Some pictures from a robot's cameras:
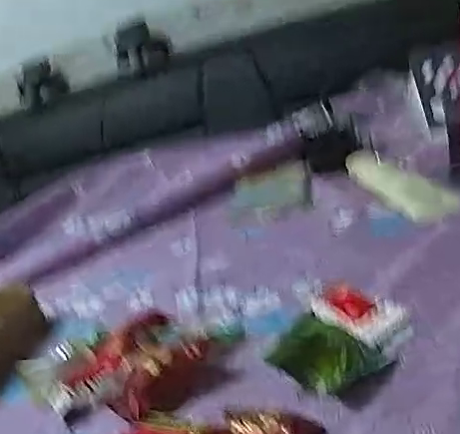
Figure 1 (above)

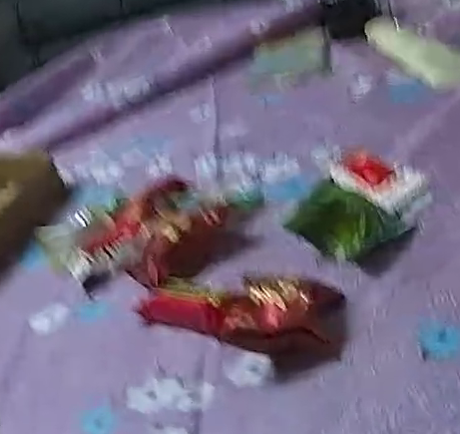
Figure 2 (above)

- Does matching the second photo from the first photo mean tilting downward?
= yes
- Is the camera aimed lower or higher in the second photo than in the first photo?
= lower
